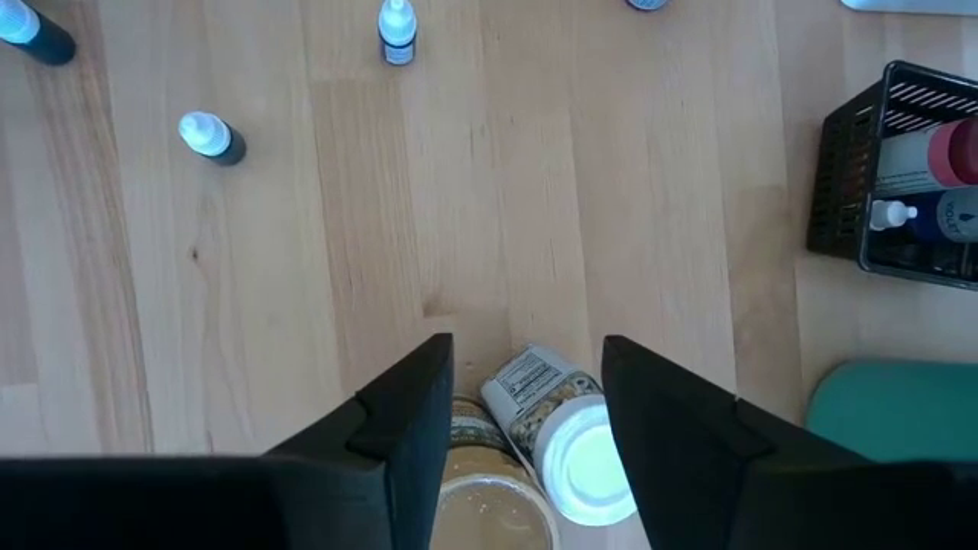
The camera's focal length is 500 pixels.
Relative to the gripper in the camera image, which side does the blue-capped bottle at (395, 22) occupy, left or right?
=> left
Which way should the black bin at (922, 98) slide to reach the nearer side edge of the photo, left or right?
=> right
